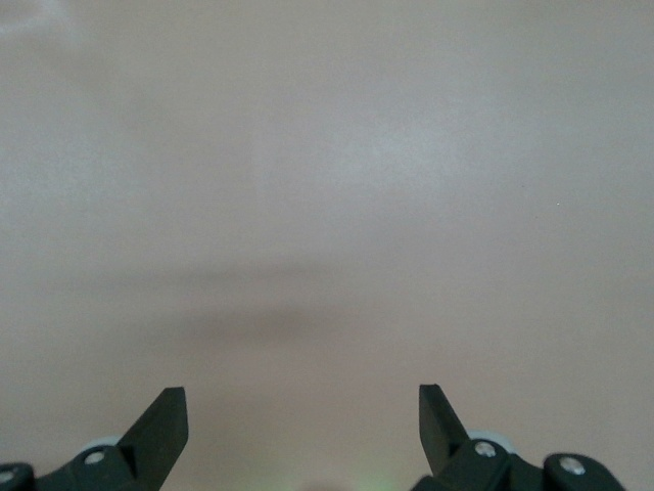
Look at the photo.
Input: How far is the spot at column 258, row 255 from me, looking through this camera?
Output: 0.680 metres.
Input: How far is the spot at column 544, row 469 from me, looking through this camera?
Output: 0.102 metres.
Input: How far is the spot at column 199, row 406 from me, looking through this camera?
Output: 0.719 metres.
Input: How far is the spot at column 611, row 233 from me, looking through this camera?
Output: 0.658 metres.
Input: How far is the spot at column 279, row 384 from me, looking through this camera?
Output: 0.709 metres.
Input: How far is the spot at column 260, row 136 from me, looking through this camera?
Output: 0.654 metres.
